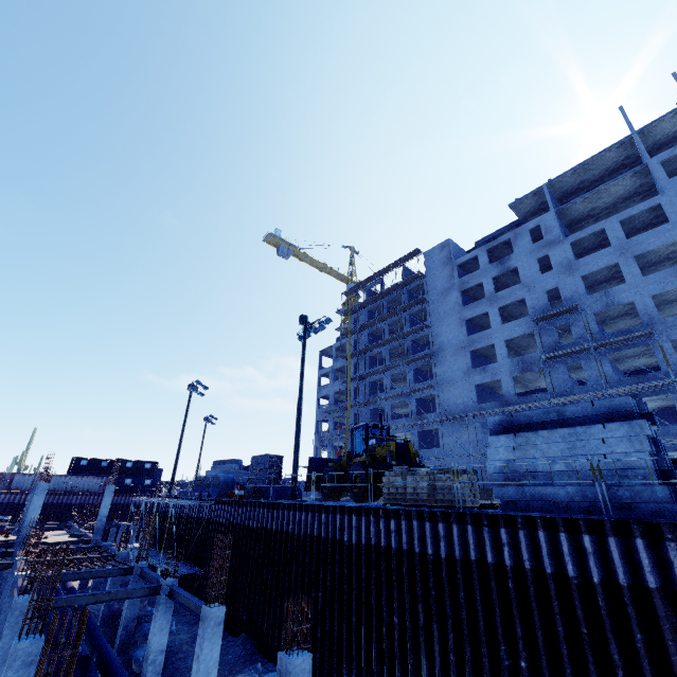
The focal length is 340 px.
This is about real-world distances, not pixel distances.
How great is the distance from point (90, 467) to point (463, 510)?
212 ft

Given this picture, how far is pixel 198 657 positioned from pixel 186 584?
14.4 metres

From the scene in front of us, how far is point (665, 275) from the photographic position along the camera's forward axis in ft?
89.3

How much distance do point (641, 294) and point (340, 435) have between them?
36522 millimetres

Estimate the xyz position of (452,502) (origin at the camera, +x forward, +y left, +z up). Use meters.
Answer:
(11.81, -3.99, -5.74)

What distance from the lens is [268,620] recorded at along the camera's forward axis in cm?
1575

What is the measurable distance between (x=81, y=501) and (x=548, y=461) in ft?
196

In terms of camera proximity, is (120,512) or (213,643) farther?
(120,512)

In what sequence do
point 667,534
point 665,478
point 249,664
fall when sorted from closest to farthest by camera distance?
point 667,534, point 665,478, point 249,664

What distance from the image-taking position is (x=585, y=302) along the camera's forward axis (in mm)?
31094

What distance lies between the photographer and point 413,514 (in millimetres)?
11621

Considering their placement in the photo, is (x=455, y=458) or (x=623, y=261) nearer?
(x=623, y=261)

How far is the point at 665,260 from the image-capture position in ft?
99.8

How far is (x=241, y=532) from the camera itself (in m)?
19.6

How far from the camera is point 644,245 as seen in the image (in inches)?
1139

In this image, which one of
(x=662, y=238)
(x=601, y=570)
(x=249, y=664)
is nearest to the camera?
(x=601, y=570)

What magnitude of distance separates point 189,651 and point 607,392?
1259 inches

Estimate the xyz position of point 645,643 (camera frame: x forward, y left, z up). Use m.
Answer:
(6.88, -6.26, -6.22)

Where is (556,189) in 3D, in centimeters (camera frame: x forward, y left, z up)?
(3816, -2457, 1678)

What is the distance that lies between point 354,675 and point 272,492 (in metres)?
10.5

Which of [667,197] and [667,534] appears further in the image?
[667,197]

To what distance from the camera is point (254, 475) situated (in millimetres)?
22003

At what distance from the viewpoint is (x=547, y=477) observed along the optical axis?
9.60 meters
